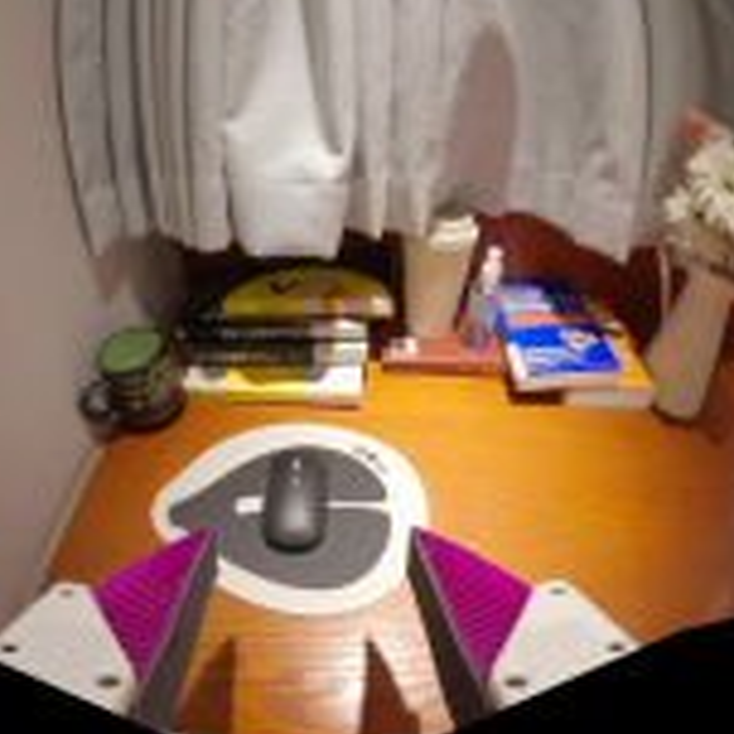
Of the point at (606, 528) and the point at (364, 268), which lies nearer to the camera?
the point at (606, 528)
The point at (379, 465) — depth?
16.6 inches
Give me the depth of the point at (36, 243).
11.4 inches
